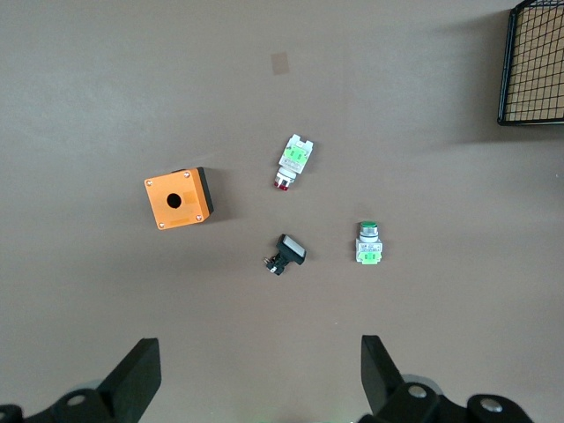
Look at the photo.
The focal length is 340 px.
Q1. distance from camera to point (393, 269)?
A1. Around 56.8 cm.

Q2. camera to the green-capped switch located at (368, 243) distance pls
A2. Maybe 53.4 cm.

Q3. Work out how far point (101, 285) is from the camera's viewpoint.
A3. 59.8 cm, roughly.

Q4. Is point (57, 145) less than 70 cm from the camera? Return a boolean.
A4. true

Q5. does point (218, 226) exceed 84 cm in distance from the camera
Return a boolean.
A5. false

